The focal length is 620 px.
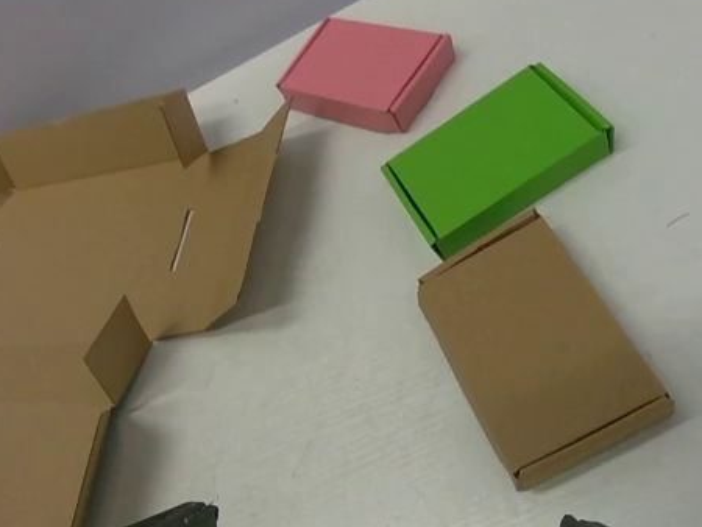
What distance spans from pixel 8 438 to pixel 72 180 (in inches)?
8.95

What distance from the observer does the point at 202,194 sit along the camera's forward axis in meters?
0.479

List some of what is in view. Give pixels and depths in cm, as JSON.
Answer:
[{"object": "paper box", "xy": [47, 295], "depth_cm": 50.6}]

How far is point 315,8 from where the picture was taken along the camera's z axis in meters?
0.591

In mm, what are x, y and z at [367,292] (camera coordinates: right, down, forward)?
(11, 18, 379)

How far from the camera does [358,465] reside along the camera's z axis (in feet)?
1.096

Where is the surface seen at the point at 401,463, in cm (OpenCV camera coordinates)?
(2.7, 10.7, 32.4)

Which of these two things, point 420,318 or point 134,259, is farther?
point 134,259

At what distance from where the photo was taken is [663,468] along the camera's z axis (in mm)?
270

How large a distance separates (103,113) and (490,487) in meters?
0.417

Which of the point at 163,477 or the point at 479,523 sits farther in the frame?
the point at 163,477

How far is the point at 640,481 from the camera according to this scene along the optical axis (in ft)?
0.893

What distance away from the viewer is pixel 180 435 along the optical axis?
1.292 ft

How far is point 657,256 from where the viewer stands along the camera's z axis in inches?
12.27

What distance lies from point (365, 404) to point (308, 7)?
0.405 metres

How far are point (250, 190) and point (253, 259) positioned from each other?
0.050 metres

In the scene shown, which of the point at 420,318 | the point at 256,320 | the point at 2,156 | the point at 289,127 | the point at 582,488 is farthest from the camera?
the point at 2,156

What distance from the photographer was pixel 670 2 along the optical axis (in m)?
0.374
